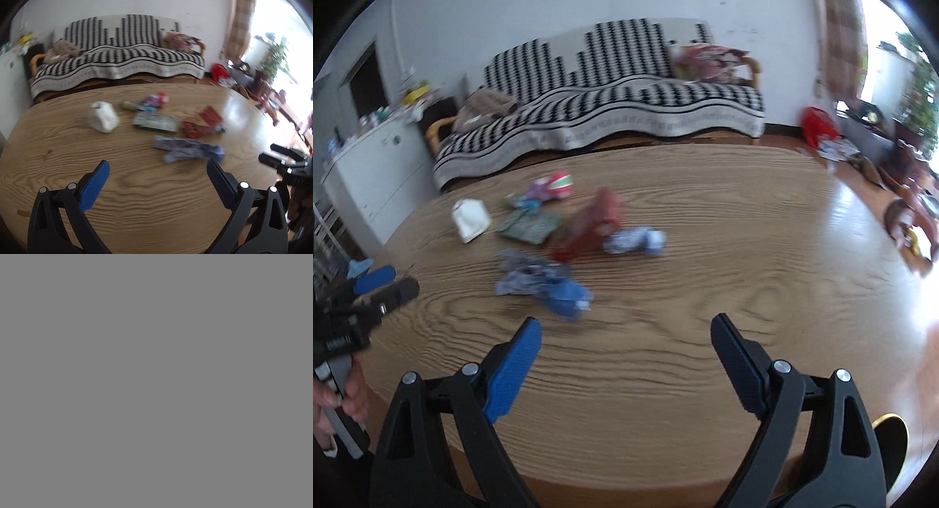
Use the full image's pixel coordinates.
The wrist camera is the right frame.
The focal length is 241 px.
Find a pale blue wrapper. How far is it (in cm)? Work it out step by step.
Position in the image: (636, 243)
Opposite edges: (607, 238), (665, 242)
Size in the image = √((665 − 607)² + (242 − 238)²) = 58 px
Physical size ≈ 6.3 cm
Distance from the camera = focal length × physical size ÷ size in the image = 241 × 6.3 ÷ 58 = 26.2 cm
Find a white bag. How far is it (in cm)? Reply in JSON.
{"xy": [470, 221], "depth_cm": 33.3}
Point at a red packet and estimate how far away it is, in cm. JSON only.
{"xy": [591, 227], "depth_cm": 23.2}
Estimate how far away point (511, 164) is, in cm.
94.0
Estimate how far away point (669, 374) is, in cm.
18.0
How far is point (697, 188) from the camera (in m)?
0.349
